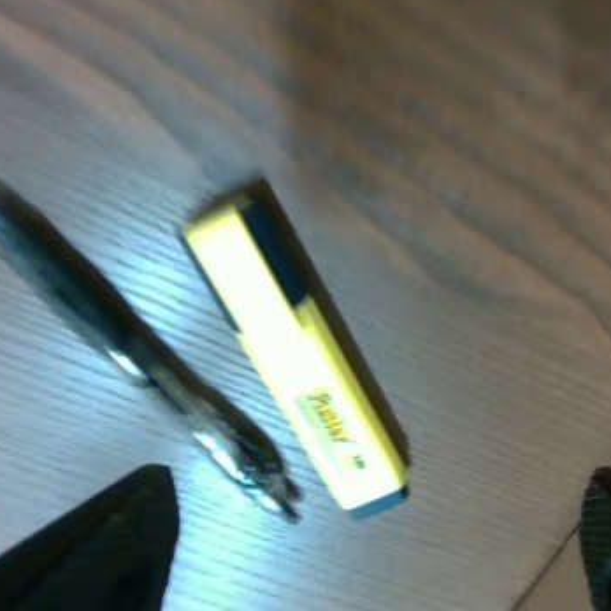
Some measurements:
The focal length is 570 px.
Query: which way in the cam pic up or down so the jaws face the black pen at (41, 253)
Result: up
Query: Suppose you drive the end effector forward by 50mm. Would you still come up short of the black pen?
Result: yes
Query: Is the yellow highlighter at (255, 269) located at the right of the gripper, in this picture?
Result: no
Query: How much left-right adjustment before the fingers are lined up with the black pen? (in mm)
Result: 92mm left
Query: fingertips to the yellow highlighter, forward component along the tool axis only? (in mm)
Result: approx. 73mm
